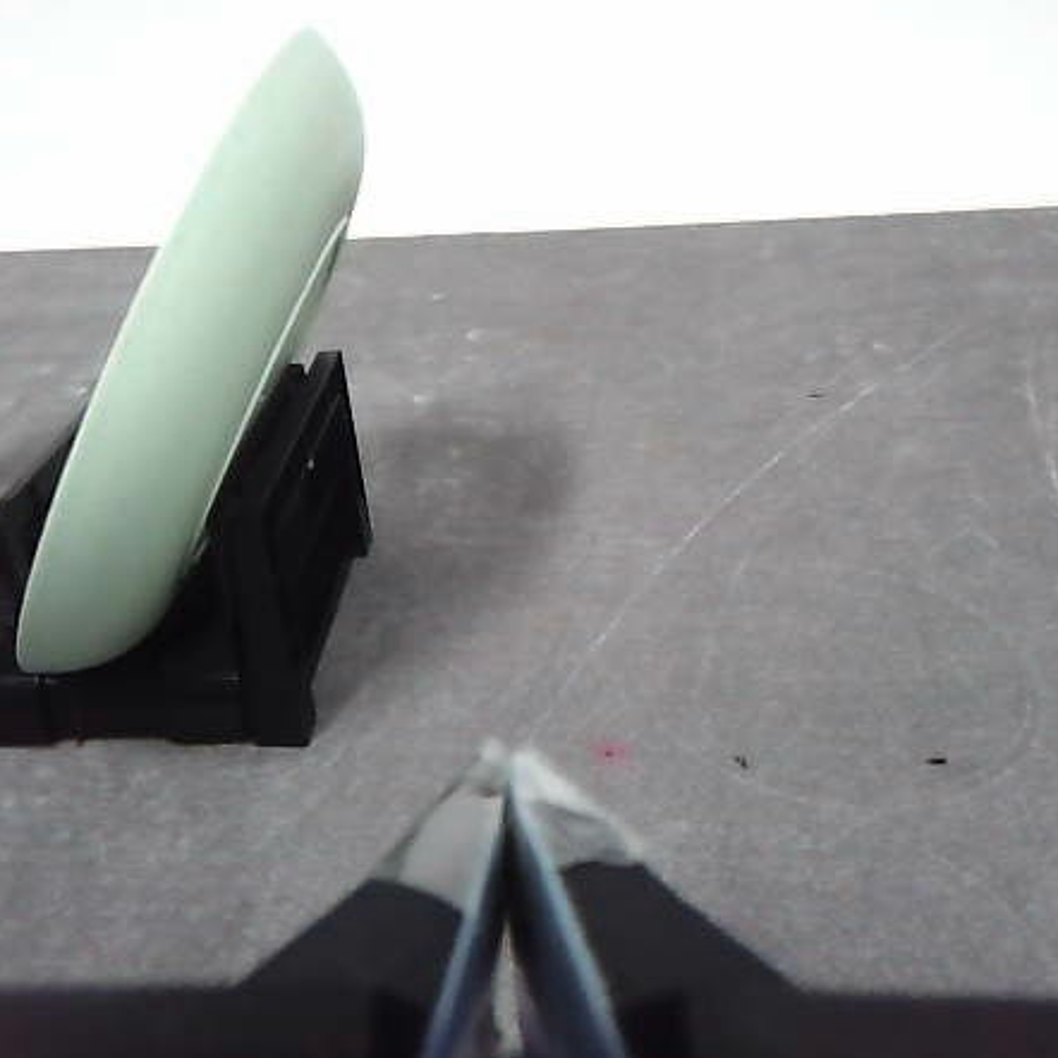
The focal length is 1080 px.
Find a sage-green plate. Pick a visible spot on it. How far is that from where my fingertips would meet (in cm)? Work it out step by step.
Where the fingertips would meet: at (508, 779), depth ≈ 13.4 cm
Sage-green plate: at (221, 309), depth ≈ 23.6 cm
Forward = object depth - fingertip depth = 23.6 - 13.4 = 10.2 cm
Right of the fingertips ≈ -6.3 cm
Down from the fingertips ≈ -8.3 cm
Distance = √(forward² + right² + down²) = √(10.2² + (-6.3)² + (-8.3)²) = 14.6 cm
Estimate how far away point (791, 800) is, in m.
0.289
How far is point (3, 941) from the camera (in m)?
0.268
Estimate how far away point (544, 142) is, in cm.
70.6
